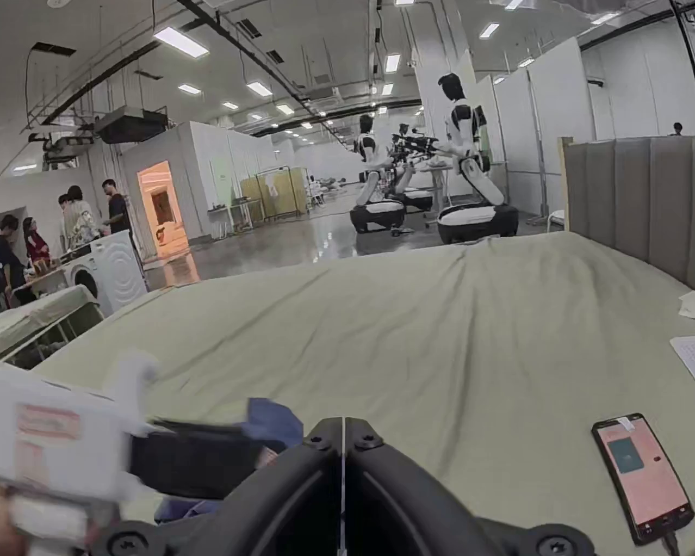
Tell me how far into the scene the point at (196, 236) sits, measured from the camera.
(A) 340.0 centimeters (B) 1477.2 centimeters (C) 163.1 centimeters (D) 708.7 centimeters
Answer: (D)
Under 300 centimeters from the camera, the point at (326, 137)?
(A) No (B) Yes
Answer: (A)
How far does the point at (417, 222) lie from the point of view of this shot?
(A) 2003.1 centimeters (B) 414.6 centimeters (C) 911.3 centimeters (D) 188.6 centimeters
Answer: (B)
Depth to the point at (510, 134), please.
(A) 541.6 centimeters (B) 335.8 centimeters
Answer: (B)
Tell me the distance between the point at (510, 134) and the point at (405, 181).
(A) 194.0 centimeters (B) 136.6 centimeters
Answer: (A)
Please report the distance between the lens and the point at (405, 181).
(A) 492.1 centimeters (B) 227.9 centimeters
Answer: (A)
